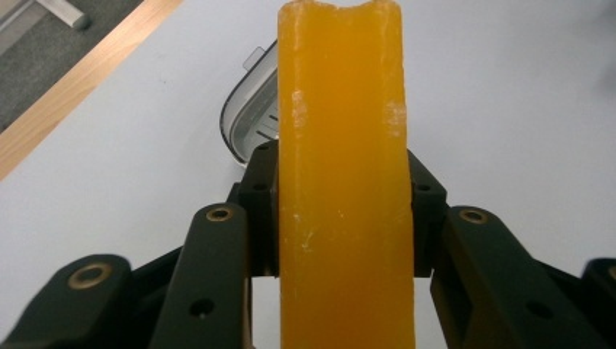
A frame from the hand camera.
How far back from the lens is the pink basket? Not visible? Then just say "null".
null

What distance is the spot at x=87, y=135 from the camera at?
29.2 centimeters

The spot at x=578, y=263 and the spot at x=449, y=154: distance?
11.9 centimeters

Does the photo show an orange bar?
Yes

